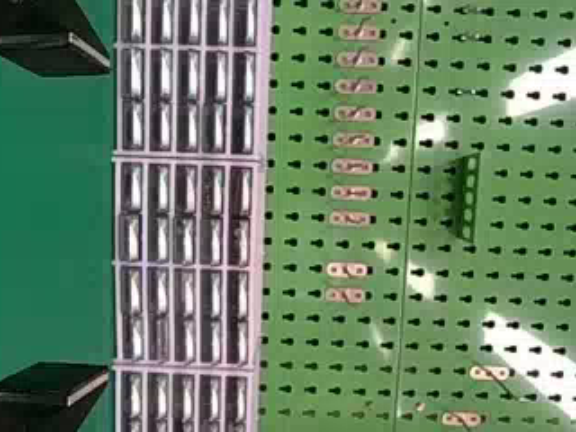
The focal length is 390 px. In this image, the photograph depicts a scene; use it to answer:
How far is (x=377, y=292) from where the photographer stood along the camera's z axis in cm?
75.5

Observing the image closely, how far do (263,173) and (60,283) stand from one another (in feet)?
1.153

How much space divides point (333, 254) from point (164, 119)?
0.387 meters

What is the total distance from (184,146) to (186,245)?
15.2 centimetres

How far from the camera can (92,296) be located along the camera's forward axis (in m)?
0.556

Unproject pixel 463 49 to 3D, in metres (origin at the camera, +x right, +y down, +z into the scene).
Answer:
(0.329, -0.313, 0.718)

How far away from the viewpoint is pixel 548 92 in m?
0.717

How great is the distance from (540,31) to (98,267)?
2.855ft

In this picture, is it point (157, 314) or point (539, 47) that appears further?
point (539, 47)

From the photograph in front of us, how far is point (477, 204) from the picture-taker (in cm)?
67.2

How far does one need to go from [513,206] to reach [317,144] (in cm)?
39.7

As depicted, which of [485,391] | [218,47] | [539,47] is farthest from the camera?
[485,391]

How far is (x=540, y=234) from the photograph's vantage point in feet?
2.416

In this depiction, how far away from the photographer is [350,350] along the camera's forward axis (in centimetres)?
76.5

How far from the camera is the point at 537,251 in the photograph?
29.05 inches

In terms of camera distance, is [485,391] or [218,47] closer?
[218,47]

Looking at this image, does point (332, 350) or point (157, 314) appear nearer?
point (157, 314)

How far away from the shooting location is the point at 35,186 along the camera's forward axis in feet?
1.408

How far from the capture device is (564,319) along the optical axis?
0.745 metres

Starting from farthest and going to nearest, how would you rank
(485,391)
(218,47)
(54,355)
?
(485,391), (218,47), (54,355)

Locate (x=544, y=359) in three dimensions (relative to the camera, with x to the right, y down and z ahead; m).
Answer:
(0.513, 0.287, 0.752)

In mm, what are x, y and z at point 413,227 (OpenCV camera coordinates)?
(242, 23, 744)

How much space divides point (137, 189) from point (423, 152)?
514 millimetres
